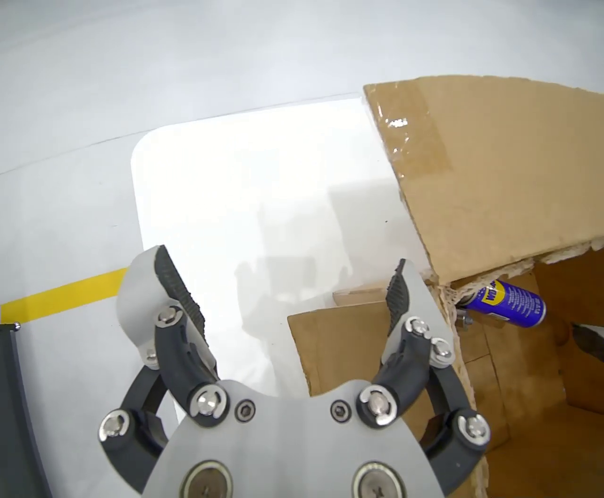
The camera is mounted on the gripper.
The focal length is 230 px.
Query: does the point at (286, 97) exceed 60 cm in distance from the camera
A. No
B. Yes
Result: B.
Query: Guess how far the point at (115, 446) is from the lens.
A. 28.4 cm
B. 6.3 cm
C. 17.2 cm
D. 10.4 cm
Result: B.
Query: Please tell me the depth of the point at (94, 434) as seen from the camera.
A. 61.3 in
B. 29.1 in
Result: B.
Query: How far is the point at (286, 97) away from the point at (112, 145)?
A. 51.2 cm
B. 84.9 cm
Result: B.
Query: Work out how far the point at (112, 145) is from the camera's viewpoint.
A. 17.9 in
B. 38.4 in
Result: B.
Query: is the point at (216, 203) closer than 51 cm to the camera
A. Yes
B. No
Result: A.
